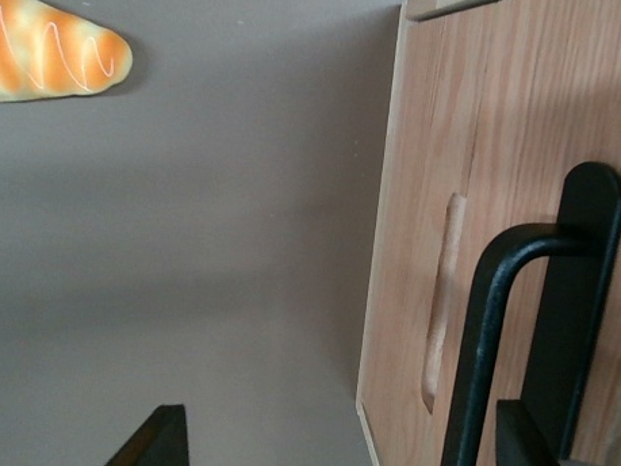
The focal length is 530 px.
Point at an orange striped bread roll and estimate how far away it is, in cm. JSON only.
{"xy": [29, 48], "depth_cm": 30.8}
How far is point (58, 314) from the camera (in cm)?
38.6
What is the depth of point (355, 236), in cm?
42.2
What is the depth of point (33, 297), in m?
0.378
